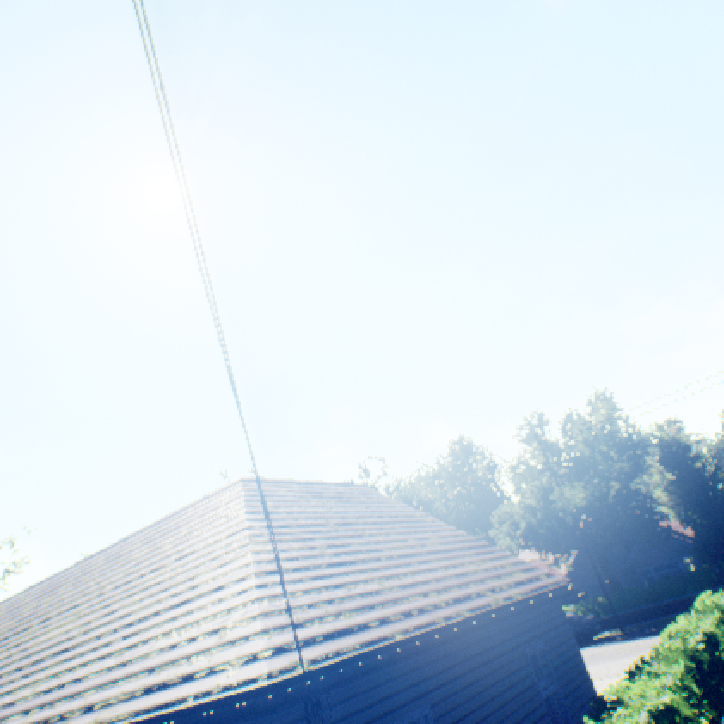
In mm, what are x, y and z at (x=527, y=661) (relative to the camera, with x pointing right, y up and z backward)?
(3278, -5986, -11736)

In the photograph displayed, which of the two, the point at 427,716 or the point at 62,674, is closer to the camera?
the point at 427,716

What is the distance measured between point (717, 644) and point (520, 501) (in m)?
28.3

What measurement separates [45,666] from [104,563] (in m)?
4.72

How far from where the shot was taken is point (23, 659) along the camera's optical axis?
12699mm

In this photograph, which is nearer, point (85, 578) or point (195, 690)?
point (195, 690)

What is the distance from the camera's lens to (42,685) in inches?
416

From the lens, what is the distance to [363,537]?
12.9m

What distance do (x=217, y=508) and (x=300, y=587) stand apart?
5216 millimetres

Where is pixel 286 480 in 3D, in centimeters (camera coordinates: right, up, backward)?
(-217, -340, -1599)

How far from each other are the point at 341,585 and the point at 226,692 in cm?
326

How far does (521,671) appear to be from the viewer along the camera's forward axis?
11.4 metres

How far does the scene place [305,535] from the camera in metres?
11.7

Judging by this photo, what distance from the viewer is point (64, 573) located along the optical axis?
18084mm

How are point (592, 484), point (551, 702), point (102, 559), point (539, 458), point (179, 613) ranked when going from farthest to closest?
point (539, 458), point (592, 484), point (102, 559), point (551, 702), point (179, 613)

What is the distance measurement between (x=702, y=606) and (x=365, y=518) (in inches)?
409

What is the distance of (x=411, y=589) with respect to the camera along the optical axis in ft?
34.8

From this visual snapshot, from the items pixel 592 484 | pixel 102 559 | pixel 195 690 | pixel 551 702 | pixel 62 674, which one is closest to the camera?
pixel 195 690

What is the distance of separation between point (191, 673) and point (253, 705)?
1.80 meters

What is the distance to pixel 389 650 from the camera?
8.28 meters

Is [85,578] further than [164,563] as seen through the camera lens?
Yes

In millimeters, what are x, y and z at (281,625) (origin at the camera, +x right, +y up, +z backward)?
(-1087, -3495, -7670)

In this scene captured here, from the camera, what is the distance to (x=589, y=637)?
33.5m
